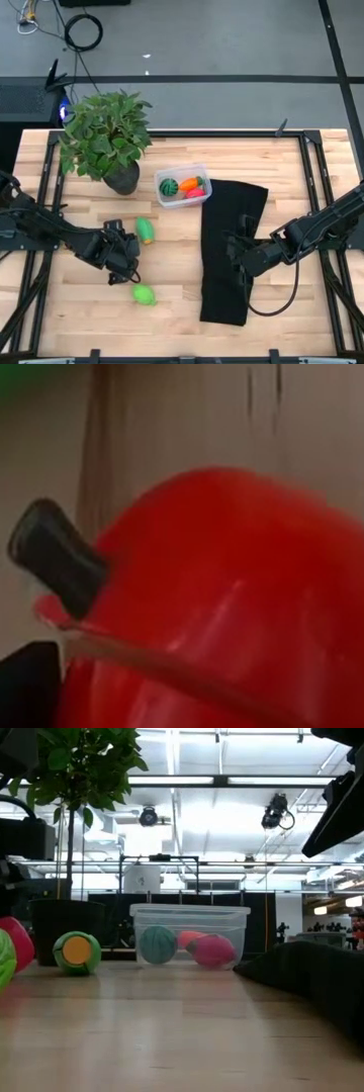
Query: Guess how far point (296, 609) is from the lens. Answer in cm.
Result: About 7.5 centimeters
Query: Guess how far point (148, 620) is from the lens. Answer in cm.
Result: About 7.8 centimeters
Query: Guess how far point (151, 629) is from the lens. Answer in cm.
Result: About 7.7 centimeters
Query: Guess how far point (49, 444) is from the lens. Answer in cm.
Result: About 12.3 centimeters
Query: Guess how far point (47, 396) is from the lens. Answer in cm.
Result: About 12.3 centimeters
